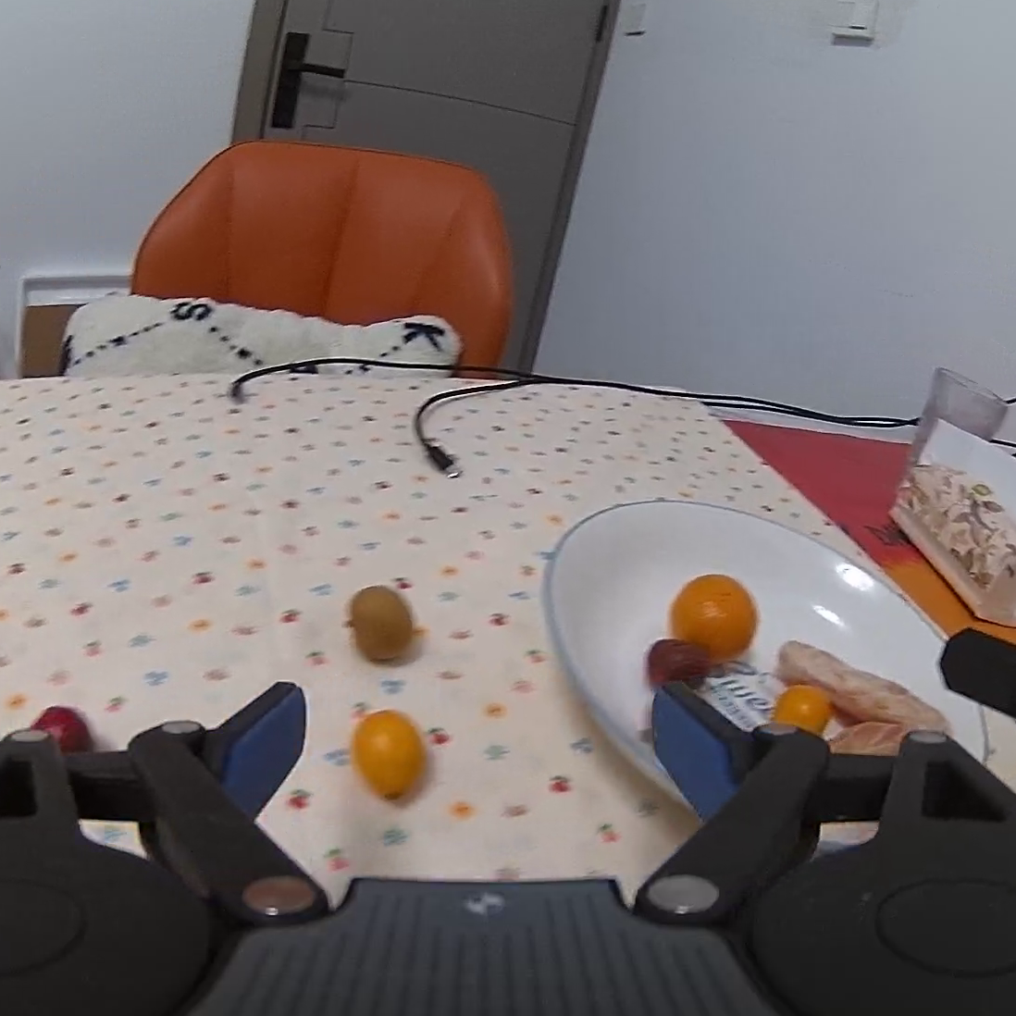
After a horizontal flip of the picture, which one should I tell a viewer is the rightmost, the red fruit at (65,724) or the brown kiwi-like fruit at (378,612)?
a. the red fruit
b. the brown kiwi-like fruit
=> a
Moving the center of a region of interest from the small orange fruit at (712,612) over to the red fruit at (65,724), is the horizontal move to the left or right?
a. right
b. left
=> b
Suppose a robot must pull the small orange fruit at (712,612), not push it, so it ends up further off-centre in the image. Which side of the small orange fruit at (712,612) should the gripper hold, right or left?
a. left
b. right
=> b
